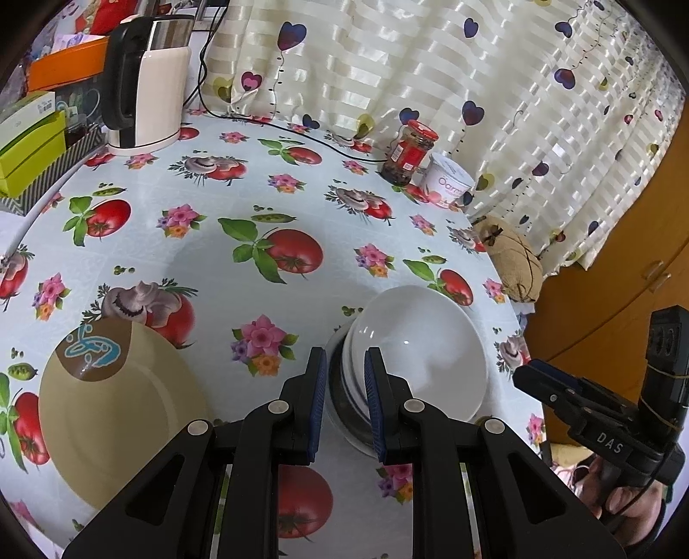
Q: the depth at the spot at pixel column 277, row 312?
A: 241 mm
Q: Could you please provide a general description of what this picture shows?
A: The picture shows a table covered with a cloth patterned with tomatoes and flowers, on which plates, bowls, a kettle and containers are placed, with black gripper jaws in the foreground and a second gripper held by a hand at the right.
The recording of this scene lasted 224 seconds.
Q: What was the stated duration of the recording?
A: The stated duration of the recording was 224 seconds.
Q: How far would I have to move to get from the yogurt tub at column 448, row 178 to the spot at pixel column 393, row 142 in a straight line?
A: 175 mm
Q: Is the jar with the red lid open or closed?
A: The jar is closed.
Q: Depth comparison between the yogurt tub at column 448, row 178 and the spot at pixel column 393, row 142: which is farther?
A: the spot at pixel column 393, row 142
